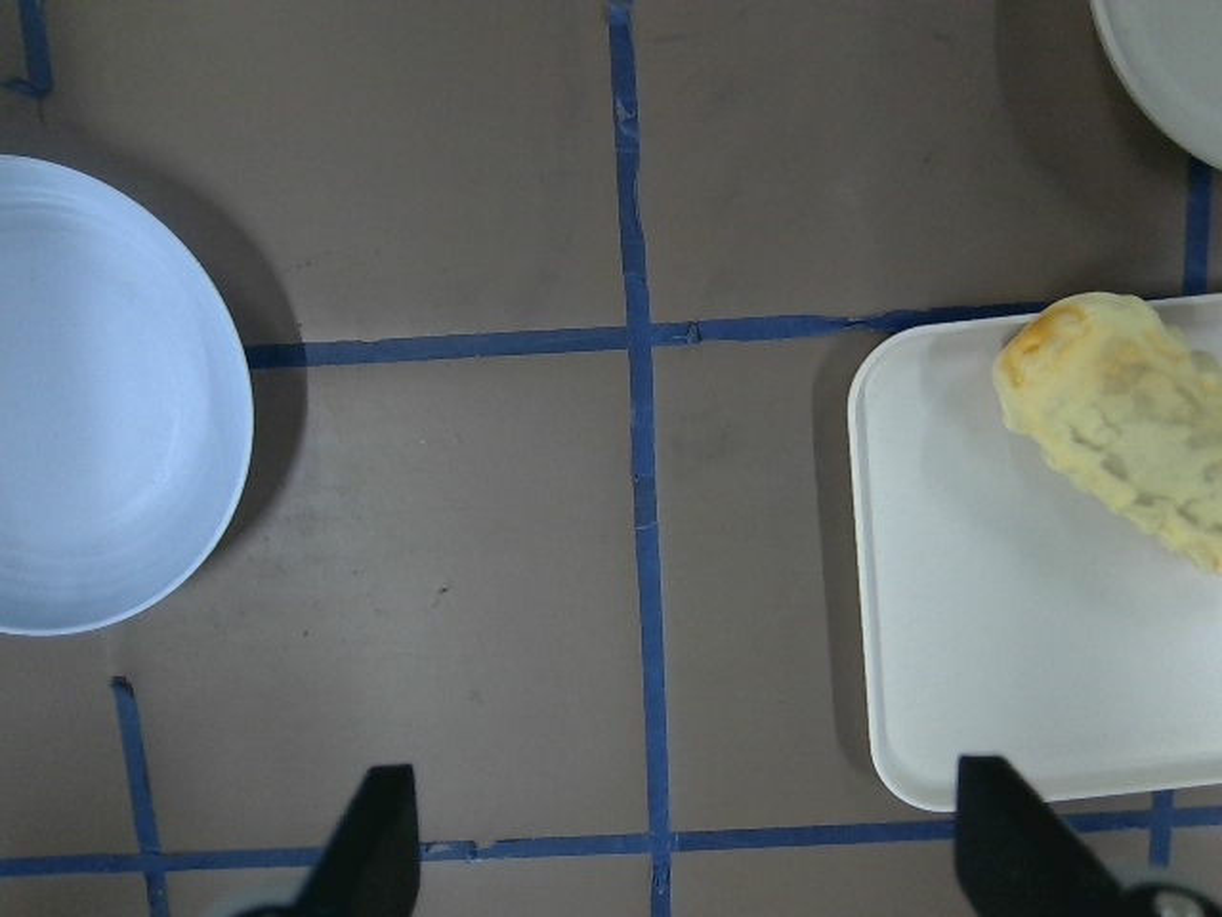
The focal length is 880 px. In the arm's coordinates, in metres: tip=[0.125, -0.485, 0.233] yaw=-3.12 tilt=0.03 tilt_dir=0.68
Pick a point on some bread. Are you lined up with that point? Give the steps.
Bread: at (1096, 381)
Where the gripper would land: (655, 530)
Gap right in the image: about 0.168 m
Gap up in the image: about 0.066 m
Image right, in the arm's axes = (cos(yaw), sin(yaw)) = (cos(-3.12), sin(-3.12)) = (-1.000, -0.022)
Image up, in the arm's axes = (-sin(yaw), cos(yaw)) = (0.022, -1.000)
Move = gap right * image right + gap up * image up = 0.168 * (-1.000, -0.022) + 0.066 * (0.022, -1.000) = (-0.167, -0.070) m
Goal = tip + move = (0.125, -0.485) + (-0.167, -0.070) = (-0.042, -0.555) m
Distance to move = sqrt((-0.167)^2 + (-0.070)^2) = 0.181 m
Lined up (within 0.02 m)? 0.181 >= 0.02, so no
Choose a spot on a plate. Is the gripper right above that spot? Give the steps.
Plate: at (125, 377)
Where the gripper would land: (655, 530)
Gap right in the image: about -0.233 m
Gap up in the image: about 0.072 m
Image right, in the arm's axes = (cos(yaw), sin(yaw)) = (cos(-3.12), sin(-3.12)) = (-1.000, -0.022)
Image up, in the arm's axes = (-sin(yaw), cos(yaw)) = (0.022, -1.000)
Move = gap right * image right + gap up * image up = -0.233 * (-1.000, -0.022) + 0.072 * (0.022, -1.000) = (0.235, -0.067) m
Goal = tip + move = (0.125, -0.485) + (0.235, -0.067) = (0.360, -0.552) m
Distance to move = sqrt(0.235^2 + (-0.067)^2) = 0.244 m
Lined up (within 0.02 m)? 0.244 >= 0.02, so no
